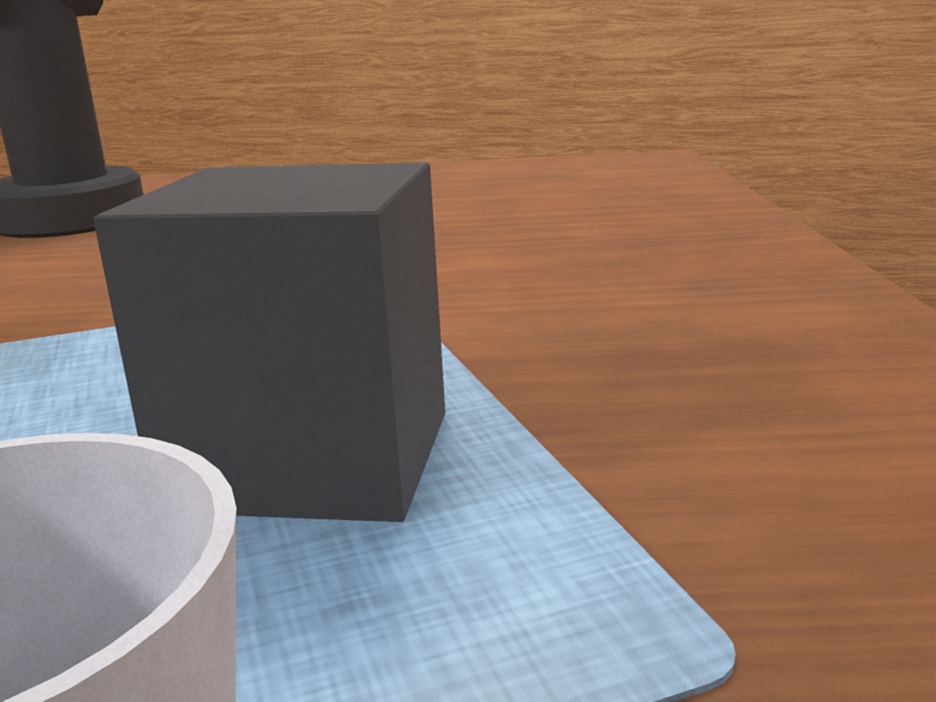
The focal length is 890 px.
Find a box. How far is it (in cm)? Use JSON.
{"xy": [285, 331], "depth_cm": 25.2}
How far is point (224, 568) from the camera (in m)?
0.120
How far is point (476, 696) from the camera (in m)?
0.202
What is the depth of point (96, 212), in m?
0.669
